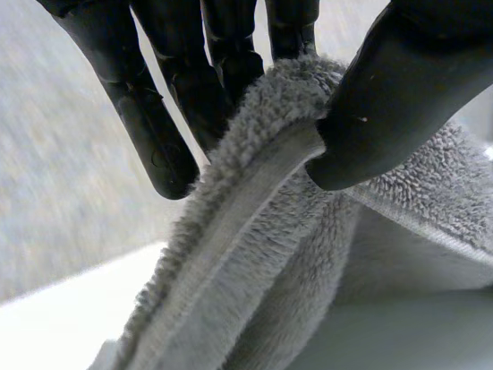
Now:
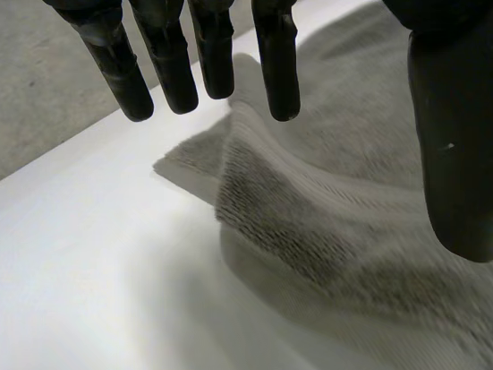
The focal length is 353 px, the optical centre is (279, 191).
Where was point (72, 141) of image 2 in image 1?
[98, 273]
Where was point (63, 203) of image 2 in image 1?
out of view
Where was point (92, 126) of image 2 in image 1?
[123, 261]
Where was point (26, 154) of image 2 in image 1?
[47, 278]
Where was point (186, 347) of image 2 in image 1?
out of view
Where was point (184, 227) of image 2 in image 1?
out of view
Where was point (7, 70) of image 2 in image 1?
[64, 195]
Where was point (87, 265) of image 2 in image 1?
out of view
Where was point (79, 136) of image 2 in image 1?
[107, 269]
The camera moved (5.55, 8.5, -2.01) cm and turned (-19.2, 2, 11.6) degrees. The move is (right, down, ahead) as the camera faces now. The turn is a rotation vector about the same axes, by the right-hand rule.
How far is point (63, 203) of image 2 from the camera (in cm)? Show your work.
In image 1: out of view, so can't triangulate
Depth by eye ≈ 37.8 cm
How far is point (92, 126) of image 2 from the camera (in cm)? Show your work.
In image 1: (123, 261)
Lens distortion: small
Corrected for the turn = (123, 261) rotated by (19.2, -2, -11.6) degrees = (117, 174)
Disparity in y = 174 - 126 = 48 px
Pixels from centre = 174 - 191 = -17 px
Depth = (focal length · move down - pixels from centre · move ahead) / disparity = (353 · 8.5 - (-17) · (-2.01)) / 48 = (3000.5 - 34.17) / 48 = 2966.33 / 48 = 61.8 cm
